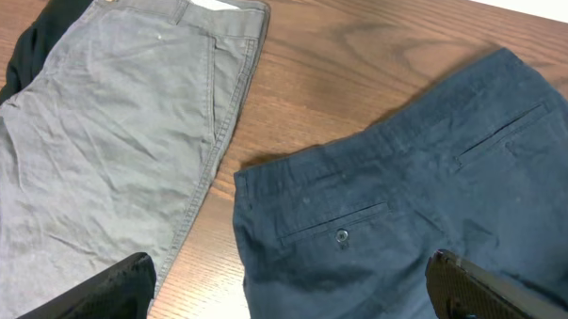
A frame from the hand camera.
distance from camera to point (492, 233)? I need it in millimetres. Roughly 371 mm.
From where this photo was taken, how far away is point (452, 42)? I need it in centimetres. Roughly 41.3 cm.
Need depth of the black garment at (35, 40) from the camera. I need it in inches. Roughly 16.2 in.
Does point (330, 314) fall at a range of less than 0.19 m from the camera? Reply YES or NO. NO.
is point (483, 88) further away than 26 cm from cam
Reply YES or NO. YES.
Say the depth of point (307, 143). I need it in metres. Roughly 0.401 m.
